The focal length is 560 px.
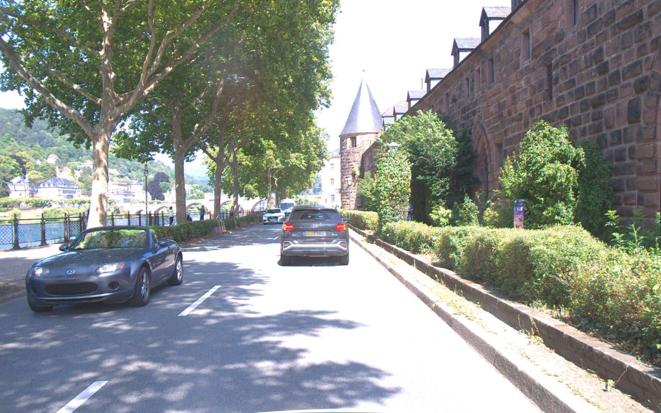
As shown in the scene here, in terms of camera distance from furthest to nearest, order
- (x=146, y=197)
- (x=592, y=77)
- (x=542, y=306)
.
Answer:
(x=146, y=197) > (x=592, y=77) > (x=542, y=306)

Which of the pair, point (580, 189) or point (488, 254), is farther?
point (580, 189)

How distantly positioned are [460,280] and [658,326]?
462 cm

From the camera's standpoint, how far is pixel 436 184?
29.5 metres

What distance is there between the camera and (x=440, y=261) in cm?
1170

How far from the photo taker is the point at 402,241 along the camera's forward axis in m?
15.6

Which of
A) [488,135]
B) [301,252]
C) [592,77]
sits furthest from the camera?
[488,135]

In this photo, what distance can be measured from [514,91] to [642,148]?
961cm

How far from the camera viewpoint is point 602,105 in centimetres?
1689

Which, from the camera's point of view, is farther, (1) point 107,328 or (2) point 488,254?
(2) point 488,254

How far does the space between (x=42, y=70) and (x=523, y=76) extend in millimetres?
20586

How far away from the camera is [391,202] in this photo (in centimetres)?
2002

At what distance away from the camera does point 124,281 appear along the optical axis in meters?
8.60

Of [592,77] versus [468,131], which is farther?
[468,131]

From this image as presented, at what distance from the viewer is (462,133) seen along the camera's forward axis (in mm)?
29886

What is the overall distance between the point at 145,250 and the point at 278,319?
3.20m

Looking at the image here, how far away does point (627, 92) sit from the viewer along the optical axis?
15481 millimetres

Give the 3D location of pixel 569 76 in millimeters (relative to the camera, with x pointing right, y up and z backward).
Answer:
(7939, 4118, -18923)

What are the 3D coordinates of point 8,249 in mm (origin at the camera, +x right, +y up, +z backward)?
(-12520, -1703, -21280)

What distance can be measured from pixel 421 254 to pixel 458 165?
54.7 ft

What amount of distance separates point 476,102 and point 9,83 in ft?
82.8

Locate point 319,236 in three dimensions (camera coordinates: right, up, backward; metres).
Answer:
(-0.40, -0.77, -13.52)

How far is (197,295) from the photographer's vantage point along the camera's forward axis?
9.37 m
